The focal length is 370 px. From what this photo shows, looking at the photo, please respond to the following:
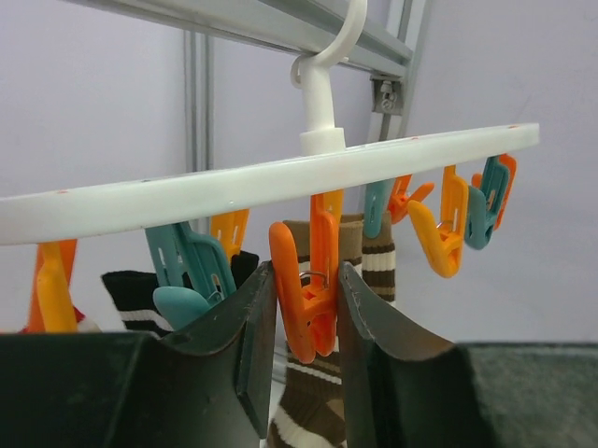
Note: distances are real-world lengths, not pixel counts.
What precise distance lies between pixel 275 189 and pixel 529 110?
40.9 cm

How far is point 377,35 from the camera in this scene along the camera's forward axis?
0.856 feet

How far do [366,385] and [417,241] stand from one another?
0.461m

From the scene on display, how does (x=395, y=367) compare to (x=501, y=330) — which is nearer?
(x=395, y=367)

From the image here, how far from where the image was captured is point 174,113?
0.539 metres

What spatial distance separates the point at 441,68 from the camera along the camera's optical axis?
422mm

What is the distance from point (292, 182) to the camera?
0.364 ft

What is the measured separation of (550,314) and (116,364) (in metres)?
0.545

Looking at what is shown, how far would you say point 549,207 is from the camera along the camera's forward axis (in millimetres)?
423

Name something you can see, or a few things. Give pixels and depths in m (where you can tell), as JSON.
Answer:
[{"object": "ring", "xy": [280, 182]}, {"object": "orange peg", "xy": [322, 305], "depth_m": 0.135}]

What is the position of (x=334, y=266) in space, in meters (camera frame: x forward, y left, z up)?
(0.139, -0.012, -0.016)

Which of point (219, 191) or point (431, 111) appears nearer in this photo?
point (219, 191)

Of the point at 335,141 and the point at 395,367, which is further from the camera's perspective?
the point at 335,141

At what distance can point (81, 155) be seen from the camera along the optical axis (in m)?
0.412

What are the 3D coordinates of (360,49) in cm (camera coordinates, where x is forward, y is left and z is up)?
(23.4, -3.6, 11.3)

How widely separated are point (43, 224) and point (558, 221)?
0.494 metres

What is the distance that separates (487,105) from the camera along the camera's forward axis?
0.416 m

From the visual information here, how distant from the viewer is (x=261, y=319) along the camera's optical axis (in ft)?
0.288
